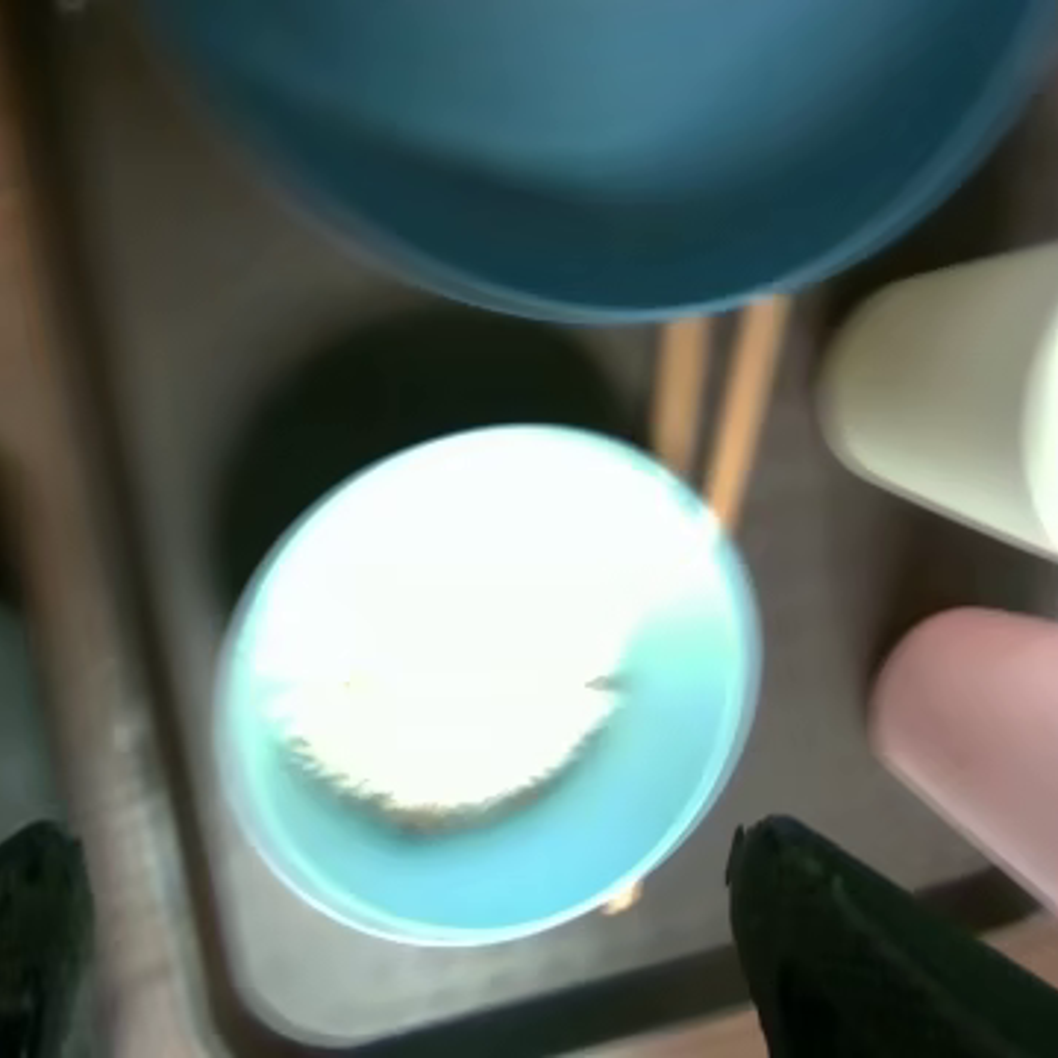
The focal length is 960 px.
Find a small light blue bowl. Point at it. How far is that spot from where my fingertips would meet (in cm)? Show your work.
Where the fingertips would meet: pixel (395, 868), depth ≈ 9.5 cm
Small light blue bowl: pixel (524, 498), depth ≈ 23.4 cm
Forward = object depth − fingertip depth = 23.4 − 9.5 = 13.9 cm
Right of the fingertips ≈ 3.0 cm
Down from the fingertips ≈ -4.2 cm
Total distance = √(forward² + right² + down²) = √(13.9² + 3.0² + (-4.2)²) = 14.8 cm
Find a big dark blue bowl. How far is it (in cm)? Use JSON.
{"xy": [603, 160], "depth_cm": 22.8}
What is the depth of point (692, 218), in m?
0.215
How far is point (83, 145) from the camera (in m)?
0.211
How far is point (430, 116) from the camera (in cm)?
22.1
